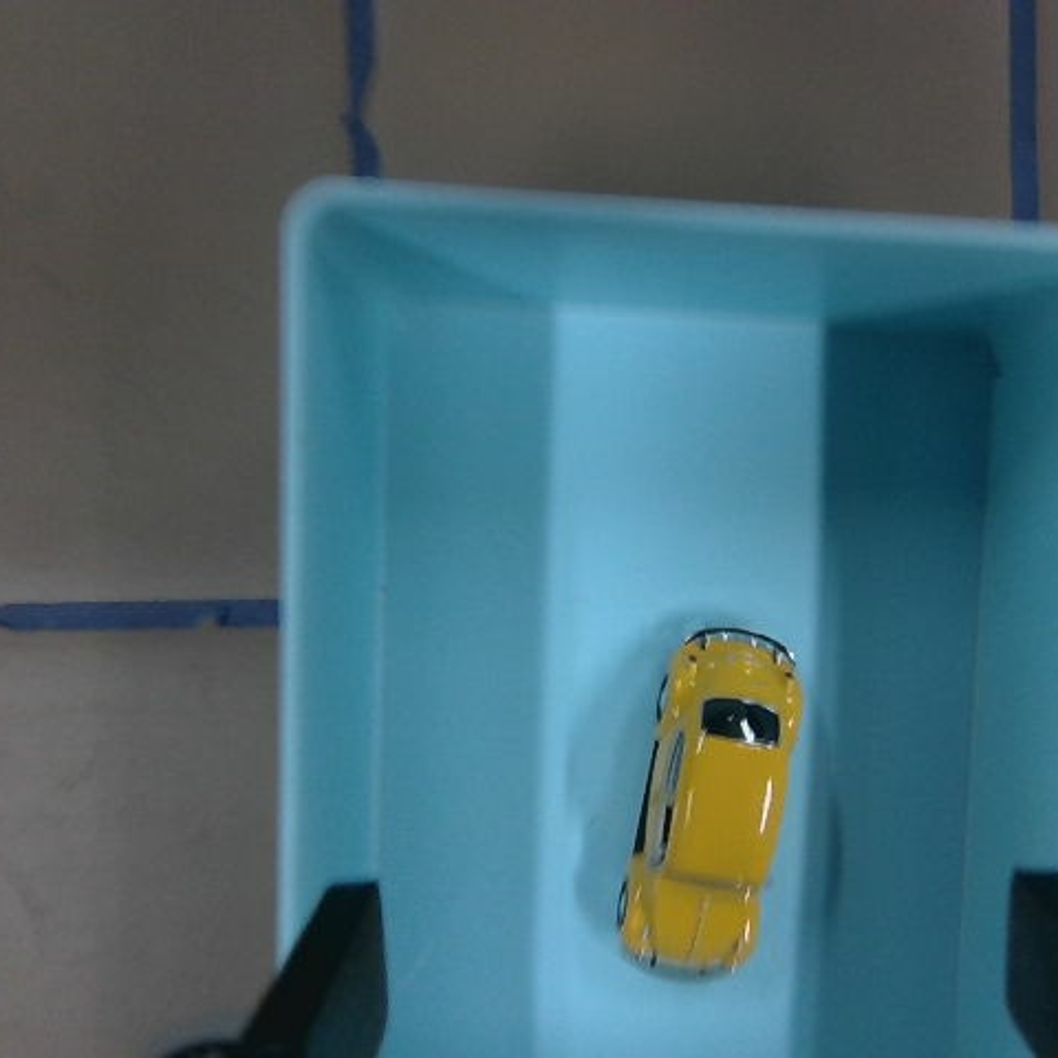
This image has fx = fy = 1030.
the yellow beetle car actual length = 11.5 cm
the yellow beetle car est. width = 4.6 cm
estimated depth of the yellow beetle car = 33.8 cm
